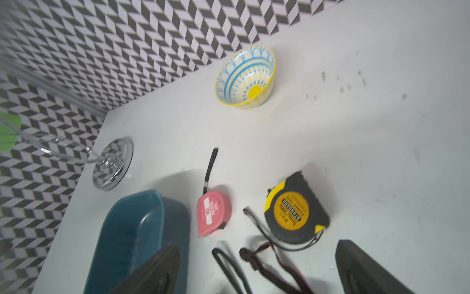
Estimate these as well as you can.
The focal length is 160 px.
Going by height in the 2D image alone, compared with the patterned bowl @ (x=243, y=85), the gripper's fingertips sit lower.
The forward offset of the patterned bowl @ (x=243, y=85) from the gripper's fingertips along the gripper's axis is 11.9 inches.
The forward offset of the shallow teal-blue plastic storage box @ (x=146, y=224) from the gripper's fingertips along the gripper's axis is 6.9 inches.
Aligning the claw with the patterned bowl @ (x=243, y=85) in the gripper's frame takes 0.2 inches left and 2.1 inches up.
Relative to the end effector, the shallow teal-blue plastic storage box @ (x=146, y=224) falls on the left.
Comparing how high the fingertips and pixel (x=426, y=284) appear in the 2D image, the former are higher.
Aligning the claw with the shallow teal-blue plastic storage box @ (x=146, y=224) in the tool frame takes 8.1 inches left and 7.2 inches down.
